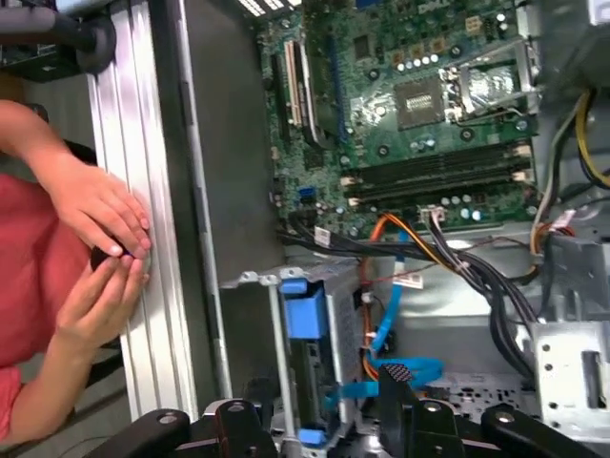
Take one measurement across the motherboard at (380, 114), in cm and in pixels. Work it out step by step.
Real span: about 24.3 cm
Endpoints: (269, 123), (525, 104)
Span in pixels = sqrt((525 - 269)^2 + (123 - 104)^2) = 257 px
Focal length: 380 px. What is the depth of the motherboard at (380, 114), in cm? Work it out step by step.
Distance from the camera = focal length * real span / span in pixels = 380 * 24.3 / 257 = 35.9 cm
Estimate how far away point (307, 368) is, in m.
0.26
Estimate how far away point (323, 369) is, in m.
0.26
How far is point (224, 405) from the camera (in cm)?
11.1
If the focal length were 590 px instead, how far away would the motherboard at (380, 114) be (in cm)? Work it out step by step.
Distance from the camera = focal length * real span / span in pixels = 590 * 24.3 / 257 = 55.8 cm
